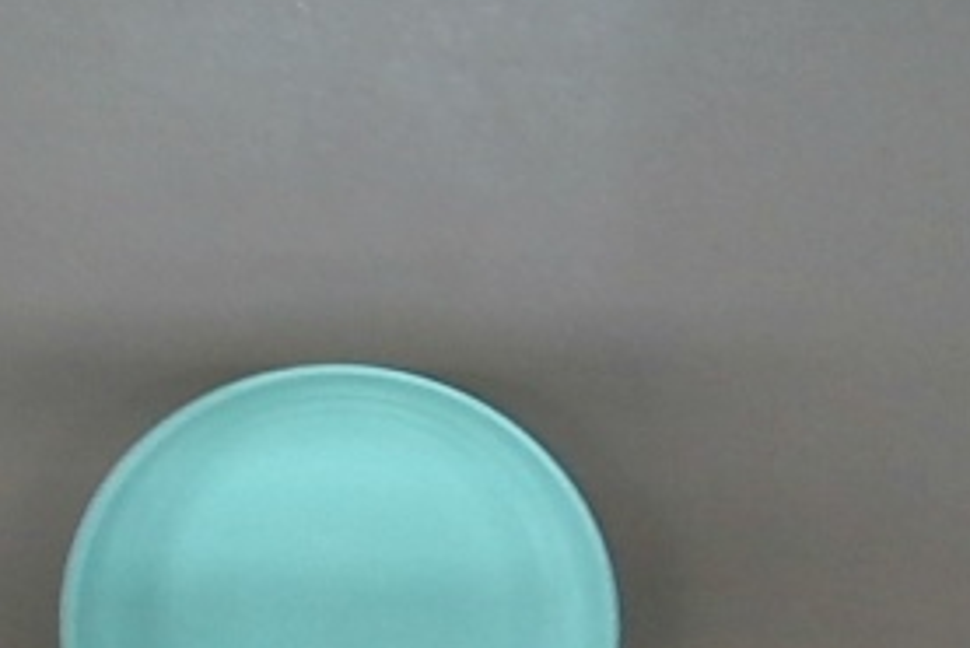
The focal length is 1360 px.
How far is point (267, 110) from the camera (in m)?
0.479
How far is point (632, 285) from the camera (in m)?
0.490
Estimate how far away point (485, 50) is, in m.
0.474
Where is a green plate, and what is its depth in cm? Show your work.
Pixel: (344, 621)
Endpoints: (64, 625), (618, 625)
Span in the image = 618 - 64 = 554 px
Real span: about 20.1 cm
Depth = focal length * real span / span in the image = 1360 * 20.1 / 554 = 49.3 cm
